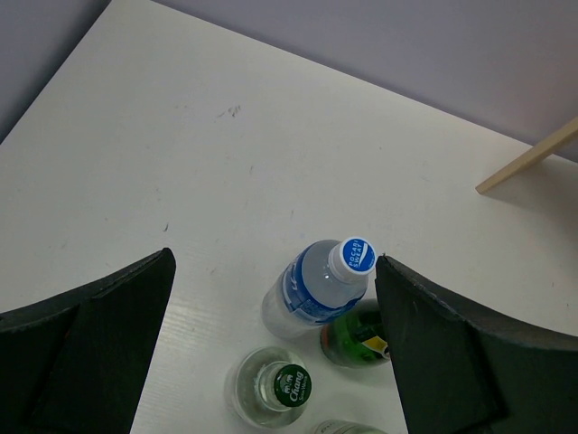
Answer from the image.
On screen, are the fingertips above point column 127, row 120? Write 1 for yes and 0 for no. 0.
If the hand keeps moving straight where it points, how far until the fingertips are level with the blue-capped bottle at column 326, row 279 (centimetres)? Looks like 5.6 cm.
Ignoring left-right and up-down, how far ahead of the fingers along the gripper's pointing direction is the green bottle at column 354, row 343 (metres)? 0.045 m along the approach axis.
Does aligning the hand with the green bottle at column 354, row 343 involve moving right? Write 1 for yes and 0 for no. 1
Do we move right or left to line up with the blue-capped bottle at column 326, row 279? Hmm, right.
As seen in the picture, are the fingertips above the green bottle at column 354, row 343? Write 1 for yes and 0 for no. 1.
